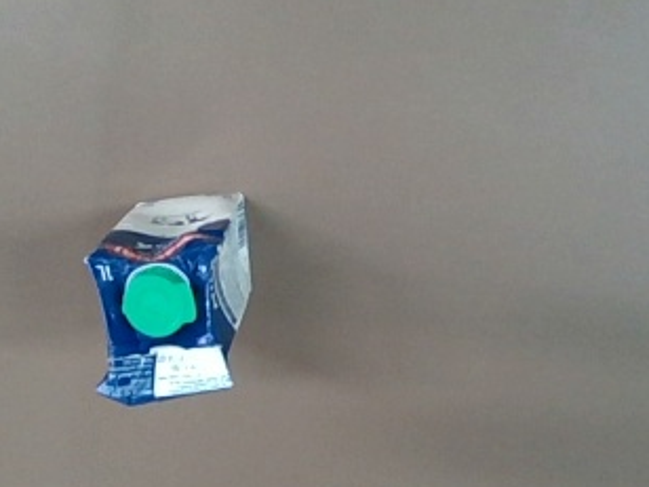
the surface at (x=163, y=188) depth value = 0.56m
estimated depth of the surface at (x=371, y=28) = 0.54m
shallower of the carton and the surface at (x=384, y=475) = The carton
